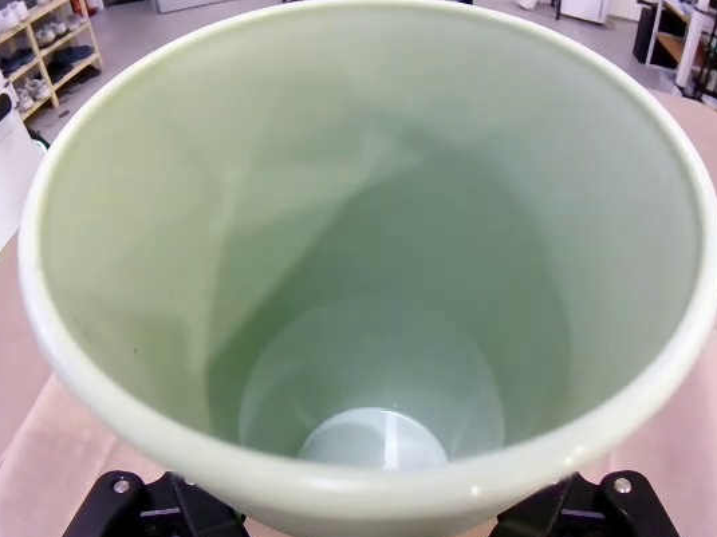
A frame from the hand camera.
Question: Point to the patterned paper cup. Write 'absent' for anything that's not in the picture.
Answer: absent

Question: What's the range from the camera to the cup seen at (373,271)? Write 'absent' for anything that's not in the picture.
Answer: approximately 14.1 cm

